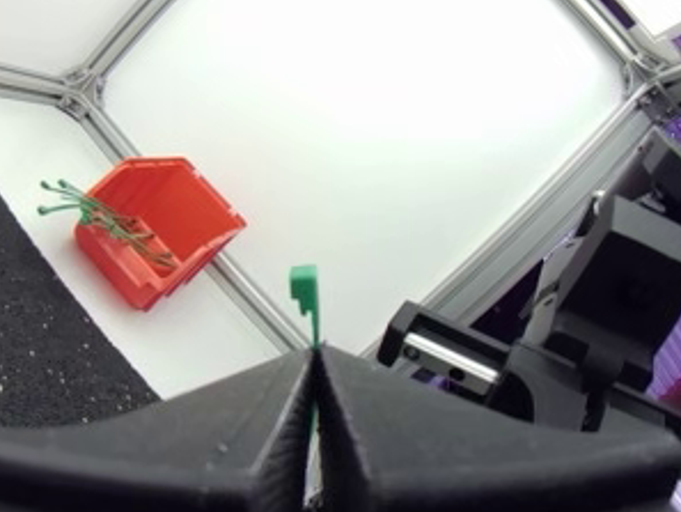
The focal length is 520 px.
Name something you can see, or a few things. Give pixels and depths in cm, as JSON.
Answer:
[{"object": "red box", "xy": [157, 226], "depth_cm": 75.6}]

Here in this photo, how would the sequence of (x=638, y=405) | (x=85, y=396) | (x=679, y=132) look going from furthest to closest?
(x=679, y=132) → (x=85, y=396) → (x=638, y=405)

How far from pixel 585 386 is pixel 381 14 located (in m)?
0.754

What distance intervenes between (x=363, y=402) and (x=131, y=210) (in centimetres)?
70.6

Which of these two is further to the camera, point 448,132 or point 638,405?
point 448,132

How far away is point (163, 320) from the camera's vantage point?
62.9cm

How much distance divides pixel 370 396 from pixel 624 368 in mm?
152

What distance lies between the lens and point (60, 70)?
77.7 cm

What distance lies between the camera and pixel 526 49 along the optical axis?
772 mm

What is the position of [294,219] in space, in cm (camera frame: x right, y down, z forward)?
(-7.6, -6.0, 85.5)

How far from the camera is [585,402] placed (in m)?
0.163

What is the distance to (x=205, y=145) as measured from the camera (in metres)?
0.851

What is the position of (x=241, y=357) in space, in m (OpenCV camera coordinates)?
(-0.140, 0.146, 0.728)

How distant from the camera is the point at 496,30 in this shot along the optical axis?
2.535 feet

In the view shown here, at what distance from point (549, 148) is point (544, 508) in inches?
33.31

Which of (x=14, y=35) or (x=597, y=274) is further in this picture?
(x=14, y=35)

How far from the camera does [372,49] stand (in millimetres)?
799

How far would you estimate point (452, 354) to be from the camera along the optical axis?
0.199m
